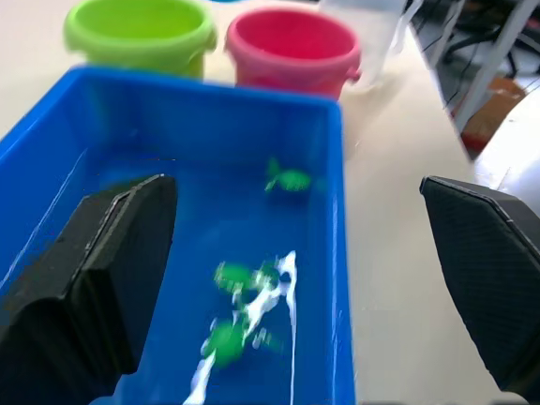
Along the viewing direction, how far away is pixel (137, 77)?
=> The camera is 25.6 centimeters from pixel (137, 77).
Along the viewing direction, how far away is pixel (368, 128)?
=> The camera is 38.3 centimeters from pixel (368, 128).
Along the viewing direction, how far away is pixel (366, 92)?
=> The camera is 43.5 centimeters from pixel (366, 92).
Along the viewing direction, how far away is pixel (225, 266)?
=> The camera is 22.2 centimeters from pixel (225, 266).
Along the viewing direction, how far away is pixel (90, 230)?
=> The camera is 6.3 centimeters from pixel (90, 230).
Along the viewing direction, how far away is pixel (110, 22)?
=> The camera is 32.3 centimeters from pixel (110, 22).
